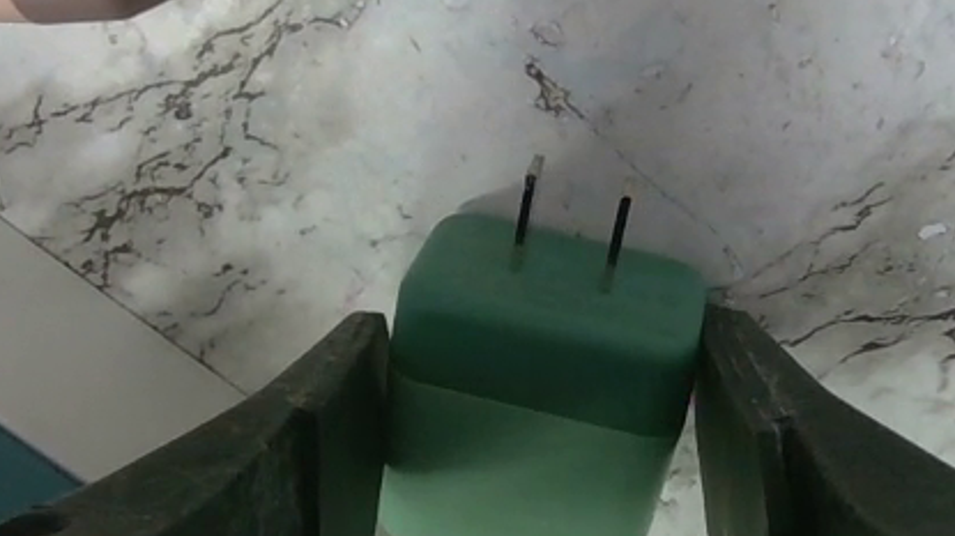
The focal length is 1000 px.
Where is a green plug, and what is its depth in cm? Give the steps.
Location: (548, 327)
Opposite edges: (394, 333), (686, 406)
Apparent size = √((686 − 394)² + (406 − 333)²) = 301 px
True size ≈ 4.0 cm
Depth = focal length × true size ÷ apparent size = 1000 × 4.0 ÷ 301 = 13.3 cm
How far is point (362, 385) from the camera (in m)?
0.121
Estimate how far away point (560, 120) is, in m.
0.143
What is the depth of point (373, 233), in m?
0.156
